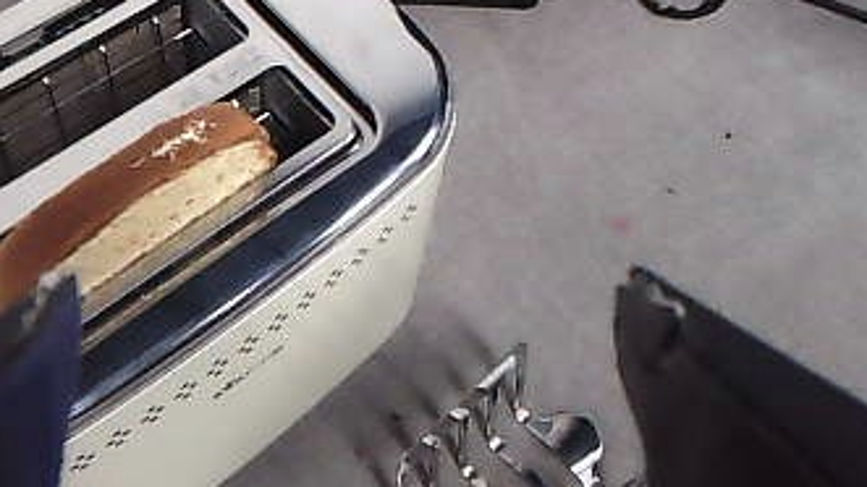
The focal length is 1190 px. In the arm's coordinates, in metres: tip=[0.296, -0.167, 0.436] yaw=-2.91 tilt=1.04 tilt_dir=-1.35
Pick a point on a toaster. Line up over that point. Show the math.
Toaster: pixel (258, 336)
Going straight down, the gripper lands: below the image
Gap right in the image ≈ -0.027 m
Gap up in the image ≈ 0.131 m
Image right, in the arm's axes = (cos(yaw), sin(yaw)) = (cos(-2.91), sin(-2.91)) = (-0.973, -0.230)
Image up, in the arm's axes = (-sin(yaw), cos(yaw)) = (0.230, -0.973)
Move = gap right × image right + gap up × image up = -0.027 × (-0.973, -0.230) + 0.131 × (0.230, -0.973) = (0.056, -0.121) m
New position = tip + move = (0.296, -0.167) + (0.056, -0.121) = (0.352, -0.288) m
Length of the move = √(0.056² + (-0.121)²) = 0.133 m
Lined up to begin with (within 0.02 m)? 0.133 ≥ 0.02, so no
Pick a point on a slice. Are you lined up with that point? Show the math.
Slice: pixel (137, 202)
Going straight down, the gripper lands: below the image
Gap right in the image ≈ -0.061 m
Gap up in the image ≈ 0.138 m
Image right, in the arm's axes = (cos(yaw), sin(yaw)) = (cos(-2.91), sin(-2.91)) = (-0.973, -0.230)
Image up, in the arm's axes = (-sin(yaw), cos(yaw)) = (0.230, -0.973)
Move = gap right × image right + gap up × image up = -0.061 × (-0.973, -0.230) + 0.138 × (0.230, -0.973) = (0.091, -0.120) m
New position = tip + move = (0.296, -0.167) + (0.091, -0.120) = (0.387, -0.287) m
Length of the move = √(0.091² + (-0.120)²) = 0.151 m
Lined up (within 0.02 m)? 0.151 ≥ 0.02, so no
